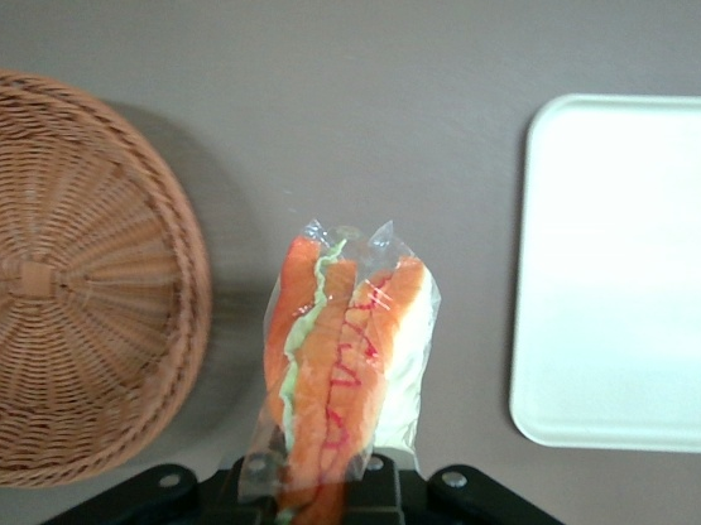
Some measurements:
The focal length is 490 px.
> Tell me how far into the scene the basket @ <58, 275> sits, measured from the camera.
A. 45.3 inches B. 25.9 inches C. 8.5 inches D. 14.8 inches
D. 14.8 inches
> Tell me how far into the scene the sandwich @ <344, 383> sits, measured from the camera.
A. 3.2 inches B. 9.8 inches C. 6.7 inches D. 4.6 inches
D. 4.6 inches
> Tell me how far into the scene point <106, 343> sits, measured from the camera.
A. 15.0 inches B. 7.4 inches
A. 15.0 inches
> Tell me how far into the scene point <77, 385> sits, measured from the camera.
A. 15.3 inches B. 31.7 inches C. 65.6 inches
A. 15.3 inches
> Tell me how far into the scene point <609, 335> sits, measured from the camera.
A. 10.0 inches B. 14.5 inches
B. 14.5 inches
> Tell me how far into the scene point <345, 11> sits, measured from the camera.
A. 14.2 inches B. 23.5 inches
A. 14.2 inches
